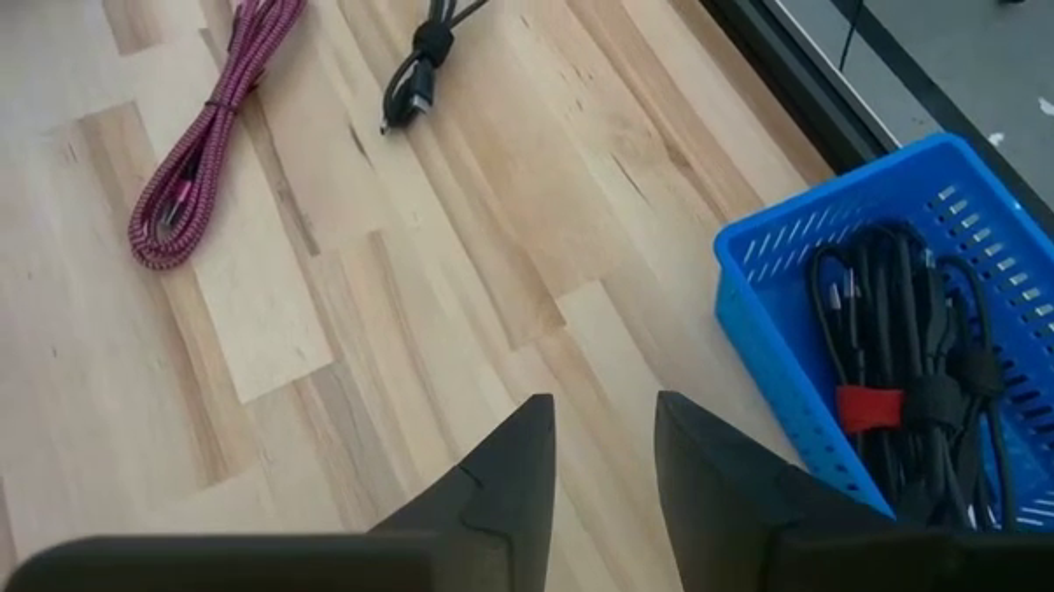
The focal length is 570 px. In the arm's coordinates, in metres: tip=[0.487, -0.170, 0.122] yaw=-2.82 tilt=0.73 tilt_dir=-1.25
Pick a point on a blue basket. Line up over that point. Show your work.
Blue basket: pixel (932, 186)
Spot straight below the gripper: (581, 481)
Offset right in the image ≈ 0.143 m
Offset up in the image ≈ 0.112 m
Image right, in the arm's axes = (cos(yaw), sin(yaw)) = (cos(-2.82), sin(-2.82)) = (-0.949, -0.316)
Image up, in the arm's axes = (-sin(yaw), cos(yaw)) = (0.316, -0.949)
Move = offset right × image right + offset up × image up = 0.143 × (-0.949, -0.316) + 0.112 × (0.316, -0.949) = (-0.100, -0.151) m
New position = tip + move = (0.487, -0.170) + (-0.100, -0.151) = (0.387, -0.321) m
Distance to move = √((-0.100)² + (-0.151)²) = 0.181 m
Lined up already (within 0.02 m)? 0.181 ≥ 0.02, so no
